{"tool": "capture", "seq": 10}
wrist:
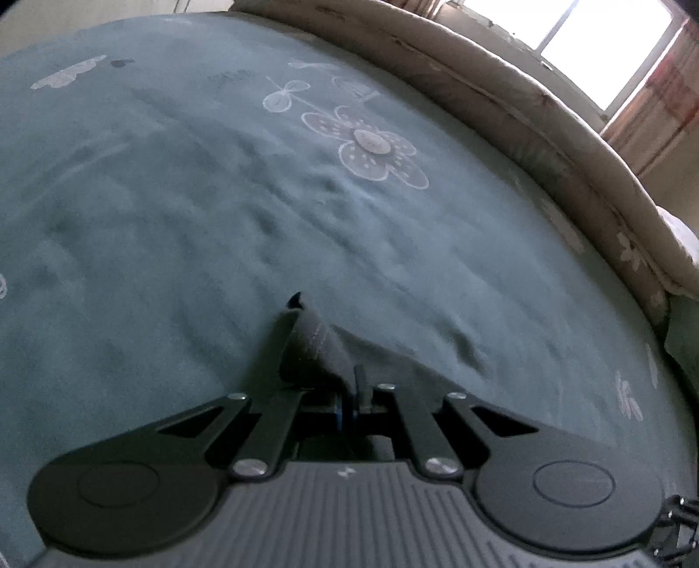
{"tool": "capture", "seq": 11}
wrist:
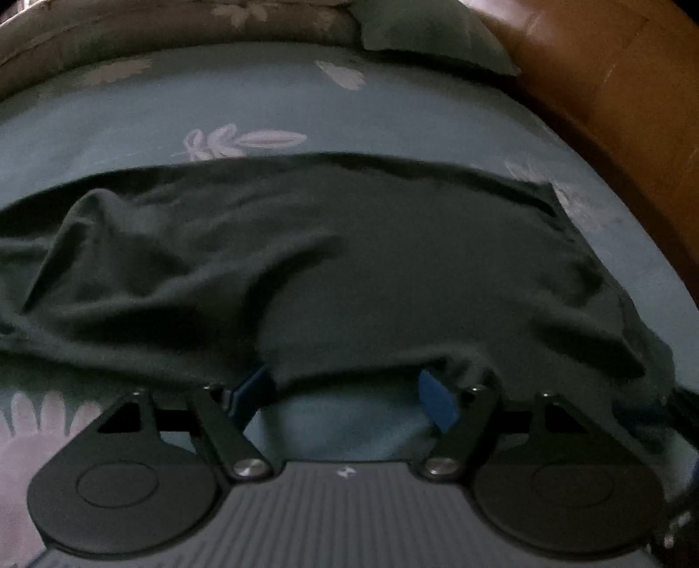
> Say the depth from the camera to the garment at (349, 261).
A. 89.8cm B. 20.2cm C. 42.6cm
B
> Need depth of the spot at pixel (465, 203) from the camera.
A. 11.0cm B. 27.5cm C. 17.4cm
B
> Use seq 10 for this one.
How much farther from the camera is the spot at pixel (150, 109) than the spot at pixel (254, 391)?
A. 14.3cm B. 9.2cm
B
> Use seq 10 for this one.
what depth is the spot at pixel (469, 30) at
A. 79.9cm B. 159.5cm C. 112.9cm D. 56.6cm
B
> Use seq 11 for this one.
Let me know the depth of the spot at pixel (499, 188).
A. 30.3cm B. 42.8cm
A
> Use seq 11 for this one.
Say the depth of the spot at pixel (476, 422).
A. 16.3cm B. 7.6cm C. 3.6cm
B
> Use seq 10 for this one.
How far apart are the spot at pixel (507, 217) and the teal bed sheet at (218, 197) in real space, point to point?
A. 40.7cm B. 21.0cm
A
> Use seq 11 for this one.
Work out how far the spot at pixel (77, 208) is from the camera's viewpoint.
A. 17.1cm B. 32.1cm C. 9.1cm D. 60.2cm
A
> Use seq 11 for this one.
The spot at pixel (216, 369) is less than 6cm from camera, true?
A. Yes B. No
B
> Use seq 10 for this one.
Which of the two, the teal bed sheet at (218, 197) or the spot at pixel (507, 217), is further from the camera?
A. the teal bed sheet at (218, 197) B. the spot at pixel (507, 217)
B
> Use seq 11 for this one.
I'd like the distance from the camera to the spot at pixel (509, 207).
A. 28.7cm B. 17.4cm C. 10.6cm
A
